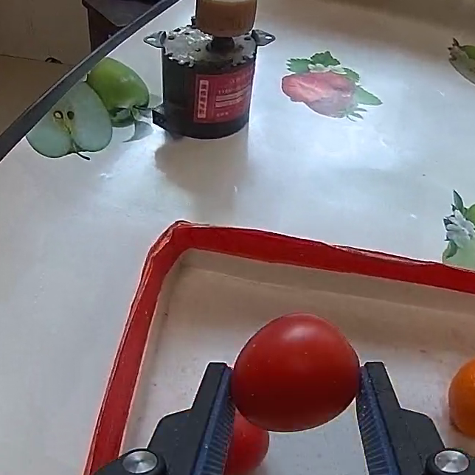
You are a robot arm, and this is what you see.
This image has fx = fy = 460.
With two side-by-side cameras at this spot, which would have the bigger pixel offset between views: the large red tomato at (296, 381) or the cork lid?
the large red tomato
If a curtain were drawn across the photo starting from the right edge, would the red-rimmed tray at (354, 258) be hidden before the centre is?
yes
Sorting items by how far they are from the camera, closest first, does the large red tomato at (296, 381) come after the cork lid?
no
